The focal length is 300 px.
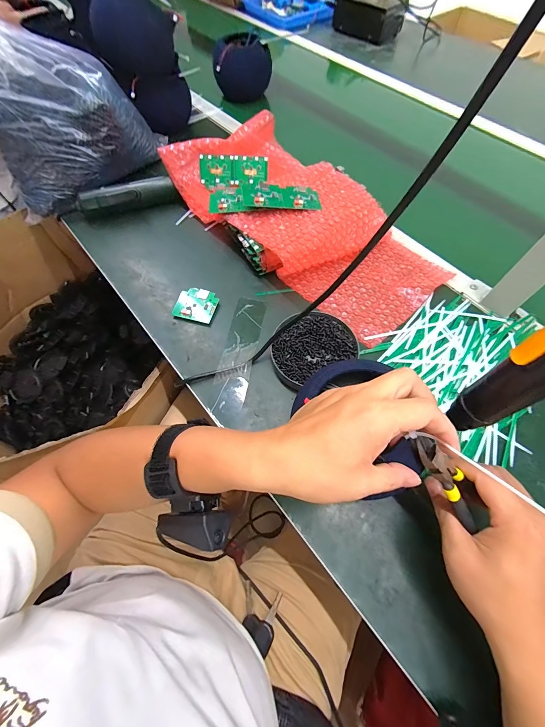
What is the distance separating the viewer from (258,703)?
0.989ft

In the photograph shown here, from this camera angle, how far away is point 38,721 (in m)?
0.169

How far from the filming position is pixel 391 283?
0.460 m

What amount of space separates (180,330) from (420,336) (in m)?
0.341

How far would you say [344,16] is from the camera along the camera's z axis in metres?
0.926

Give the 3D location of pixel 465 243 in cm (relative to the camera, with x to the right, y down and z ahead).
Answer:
(42.4, -26.3, 65.5)

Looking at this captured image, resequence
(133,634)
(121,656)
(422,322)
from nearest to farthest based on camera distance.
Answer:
1. (121,656)
2. (133,634)
3. (422,322)

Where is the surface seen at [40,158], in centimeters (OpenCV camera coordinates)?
(-38.6, -34.1, 49.6)

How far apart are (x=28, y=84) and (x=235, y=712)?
87.4cm

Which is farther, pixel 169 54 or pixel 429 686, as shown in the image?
pixel 169 54

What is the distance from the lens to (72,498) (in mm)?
296

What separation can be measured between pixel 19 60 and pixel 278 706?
96.0 cm

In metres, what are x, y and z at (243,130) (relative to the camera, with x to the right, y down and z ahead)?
(-0.050, -0.397, 0.508)

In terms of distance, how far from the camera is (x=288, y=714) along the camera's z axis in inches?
14.12

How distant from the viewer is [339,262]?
485mm

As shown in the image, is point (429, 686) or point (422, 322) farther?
point (422, 322)

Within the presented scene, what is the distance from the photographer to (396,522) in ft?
1.047

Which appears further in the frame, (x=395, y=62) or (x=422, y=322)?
(x=395, y=62)

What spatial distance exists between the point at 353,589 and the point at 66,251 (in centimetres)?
102.5

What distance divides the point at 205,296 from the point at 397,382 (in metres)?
0.317

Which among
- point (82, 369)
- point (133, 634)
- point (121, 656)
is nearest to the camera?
point (121, 656)

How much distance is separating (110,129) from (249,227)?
314mm

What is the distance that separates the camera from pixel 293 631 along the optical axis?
0.391m
